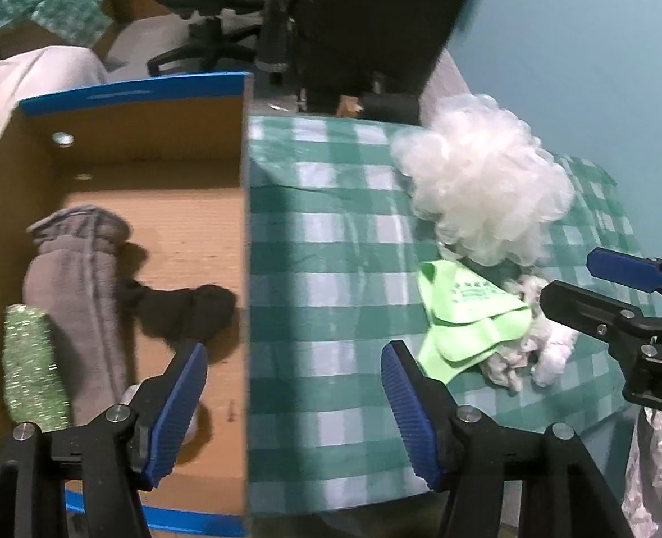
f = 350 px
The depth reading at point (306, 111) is 124.0cm.
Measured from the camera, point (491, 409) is 28.8cm away.
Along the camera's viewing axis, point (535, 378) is 29.4cm out.
